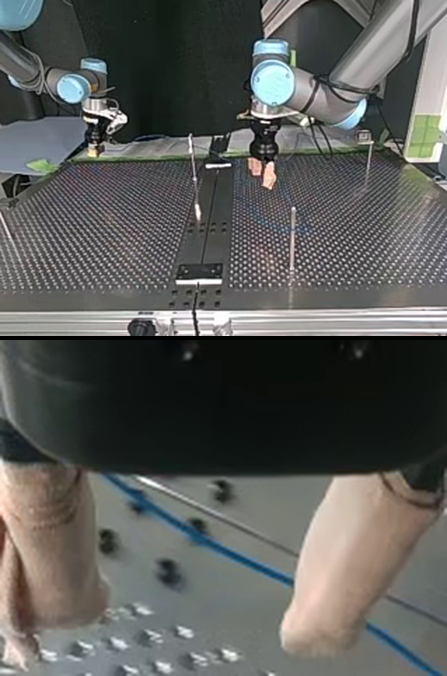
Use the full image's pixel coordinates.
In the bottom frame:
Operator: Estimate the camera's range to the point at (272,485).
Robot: about 15.2 in
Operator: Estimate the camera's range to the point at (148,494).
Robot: about 14.4 in
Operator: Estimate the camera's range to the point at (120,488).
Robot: about 14.4 in
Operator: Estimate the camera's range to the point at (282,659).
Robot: about 12.4 in
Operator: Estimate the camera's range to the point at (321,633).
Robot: about 6.3 in
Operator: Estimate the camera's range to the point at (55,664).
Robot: about 11.5 in
